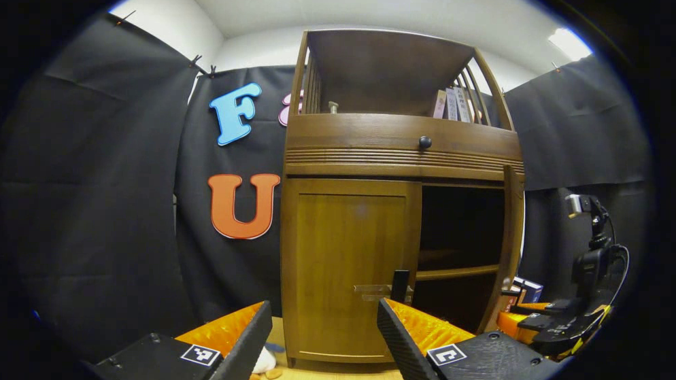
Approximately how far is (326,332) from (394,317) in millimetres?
382

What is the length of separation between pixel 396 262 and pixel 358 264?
0.074 meters

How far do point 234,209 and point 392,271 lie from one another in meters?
0.659

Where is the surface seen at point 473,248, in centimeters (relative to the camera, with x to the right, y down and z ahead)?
(44.1, 20.4, 58.1)

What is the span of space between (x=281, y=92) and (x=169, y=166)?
2.000 feet

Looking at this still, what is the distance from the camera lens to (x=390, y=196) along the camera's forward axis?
397 mm

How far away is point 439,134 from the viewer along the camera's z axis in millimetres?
404

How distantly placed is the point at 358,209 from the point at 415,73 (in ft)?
2.328

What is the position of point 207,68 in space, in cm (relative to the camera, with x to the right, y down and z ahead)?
(-71.2, -78.8, 86.9)

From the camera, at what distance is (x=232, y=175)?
0.799 m

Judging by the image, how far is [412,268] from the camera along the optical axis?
38.4 centimetres

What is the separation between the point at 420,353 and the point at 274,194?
788mm

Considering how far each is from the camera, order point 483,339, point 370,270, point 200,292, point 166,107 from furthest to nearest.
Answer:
point 200,292 > point 166,107 > point 370,270 > point 483,339

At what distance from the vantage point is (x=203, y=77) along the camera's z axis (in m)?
0.808

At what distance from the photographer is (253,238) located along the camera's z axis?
780mm

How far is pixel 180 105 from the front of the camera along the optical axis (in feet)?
2.182

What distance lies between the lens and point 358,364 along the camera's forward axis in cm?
40.7

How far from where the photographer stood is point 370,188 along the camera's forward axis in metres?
0.397

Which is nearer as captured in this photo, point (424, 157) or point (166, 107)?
point (424, 157)

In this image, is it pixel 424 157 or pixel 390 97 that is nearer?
pixel 424 157

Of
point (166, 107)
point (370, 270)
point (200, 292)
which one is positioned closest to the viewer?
point (370, 270)

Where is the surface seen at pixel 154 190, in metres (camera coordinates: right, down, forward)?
(-0.647, -0.014, 0.566)

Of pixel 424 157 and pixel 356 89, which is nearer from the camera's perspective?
pixel 424 157
